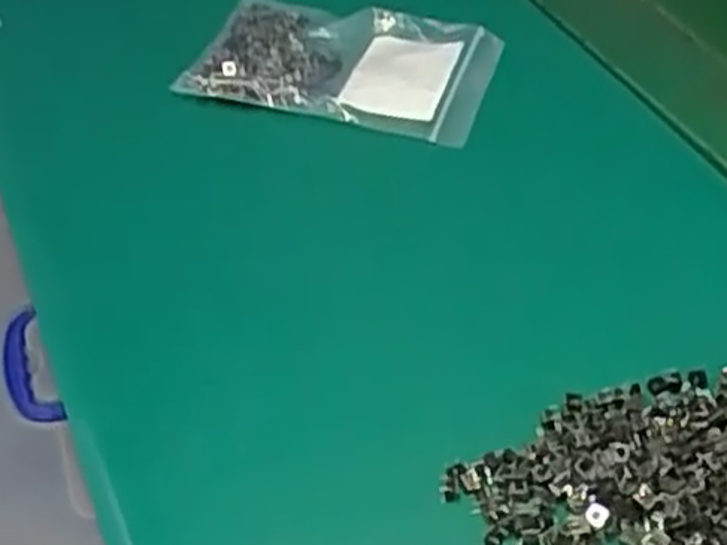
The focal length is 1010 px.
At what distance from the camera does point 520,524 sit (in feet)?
1.078

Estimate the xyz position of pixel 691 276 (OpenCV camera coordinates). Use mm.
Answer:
(214, 3, 655)

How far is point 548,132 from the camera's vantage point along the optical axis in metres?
0.570

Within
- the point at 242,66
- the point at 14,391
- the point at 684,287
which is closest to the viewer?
the point at 242,66

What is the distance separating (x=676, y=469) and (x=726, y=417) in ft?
0.101

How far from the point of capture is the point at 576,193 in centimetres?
60.5

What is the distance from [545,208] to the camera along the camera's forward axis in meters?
0.613

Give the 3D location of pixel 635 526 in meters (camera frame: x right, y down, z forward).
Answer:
(0.089, 0.083, 0.321)

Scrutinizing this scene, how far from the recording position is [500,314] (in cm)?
69.9

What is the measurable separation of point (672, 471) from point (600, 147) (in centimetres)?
27.8

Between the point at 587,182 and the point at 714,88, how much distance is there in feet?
0.373

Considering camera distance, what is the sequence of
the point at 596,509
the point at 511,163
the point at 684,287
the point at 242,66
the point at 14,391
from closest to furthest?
the point at 596,509 < the point at 242,66 < the point at 511,163 < the point at 684,287 < the point at 14,391

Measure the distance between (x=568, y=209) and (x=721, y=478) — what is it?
30.7 cm

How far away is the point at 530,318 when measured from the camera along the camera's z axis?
69.6 cm

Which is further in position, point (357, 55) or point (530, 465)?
point (357, 55)

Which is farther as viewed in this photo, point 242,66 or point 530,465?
point 242,66

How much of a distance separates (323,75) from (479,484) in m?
0.271

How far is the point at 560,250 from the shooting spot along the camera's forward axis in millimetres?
642

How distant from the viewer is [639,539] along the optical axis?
0.319m

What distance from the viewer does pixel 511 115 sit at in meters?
0.565

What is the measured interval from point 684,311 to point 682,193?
109mm

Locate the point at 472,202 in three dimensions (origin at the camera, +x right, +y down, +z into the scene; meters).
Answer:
(0.066, -0.041, 0.615)

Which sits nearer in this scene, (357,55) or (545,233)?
(357,55)
